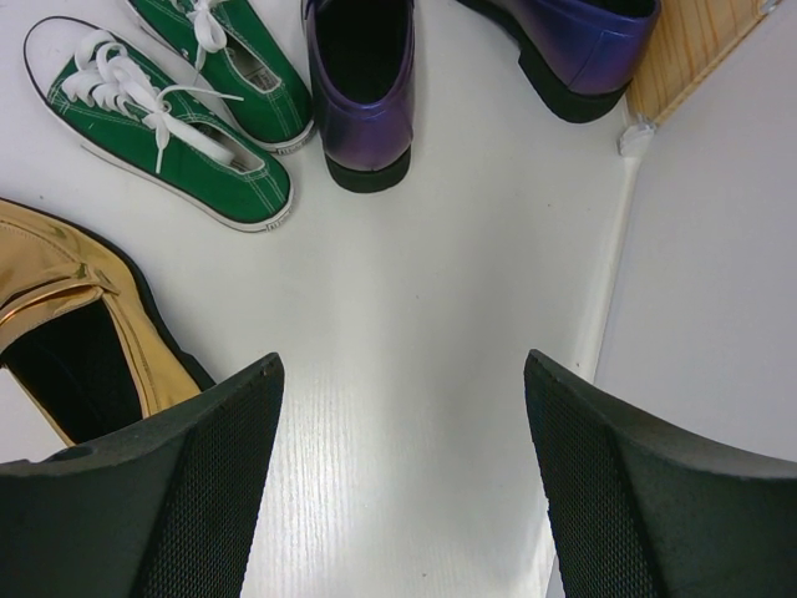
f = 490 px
**In the camera frame (x forward, y left, z up), what are the coordinates of the sneaker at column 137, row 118 if the origin is placed at the point where the gripper's fingertips meet? Use centimetres.**
[21.2, 19.9, 15.5]

